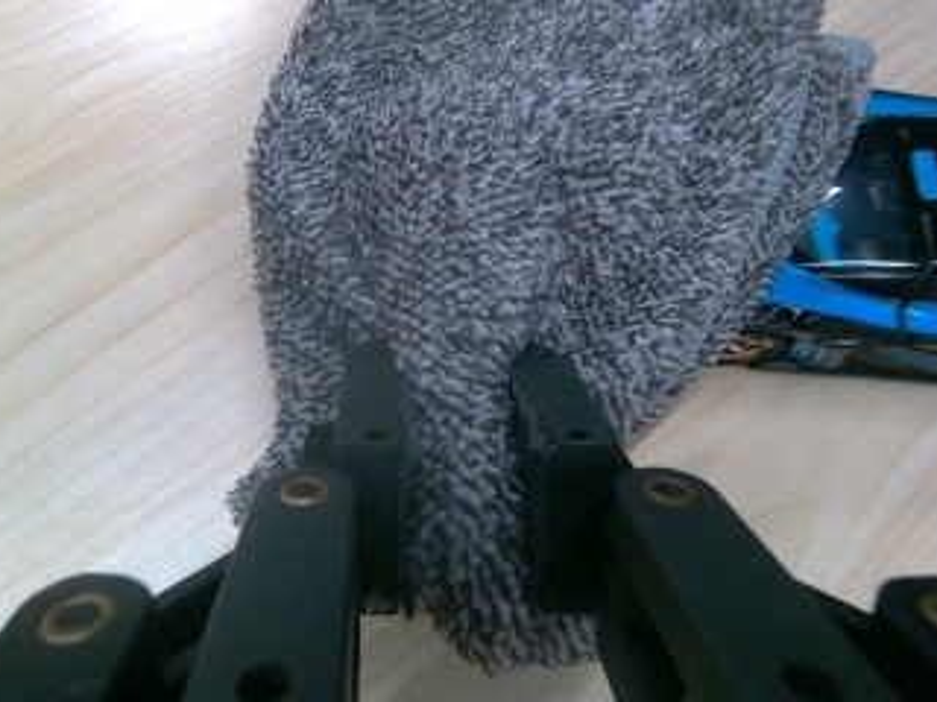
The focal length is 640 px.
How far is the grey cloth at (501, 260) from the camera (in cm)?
11.6
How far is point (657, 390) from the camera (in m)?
0.10
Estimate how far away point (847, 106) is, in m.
0.12
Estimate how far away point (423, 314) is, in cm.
9.8
